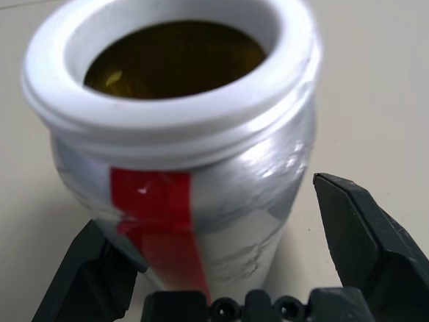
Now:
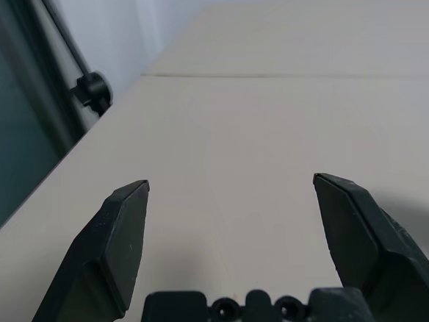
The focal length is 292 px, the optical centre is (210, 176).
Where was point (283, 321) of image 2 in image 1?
on the gripper
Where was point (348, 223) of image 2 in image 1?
on the gripper
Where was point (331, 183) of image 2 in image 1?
on the gripper
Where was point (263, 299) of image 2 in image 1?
on the gripper
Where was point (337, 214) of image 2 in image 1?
on the gripper
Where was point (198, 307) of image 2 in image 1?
on the gripper
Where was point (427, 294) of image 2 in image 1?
on the gripper
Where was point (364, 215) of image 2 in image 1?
on the gripper
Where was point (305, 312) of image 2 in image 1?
on the gripper
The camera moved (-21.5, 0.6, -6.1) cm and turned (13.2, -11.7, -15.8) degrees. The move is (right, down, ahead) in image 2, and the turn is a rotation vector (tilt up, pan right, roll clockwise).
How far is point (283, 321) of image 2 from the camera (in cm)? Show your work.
Match in image 1: it moves with the camera, so can't triangulate
Depth by eye ≈ 5.9 cm
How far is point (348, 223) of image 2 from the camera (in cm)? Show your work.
Match in image 1: it moves with the camera, so can't triangulate
Depth by eye ≈ 9.4 cm
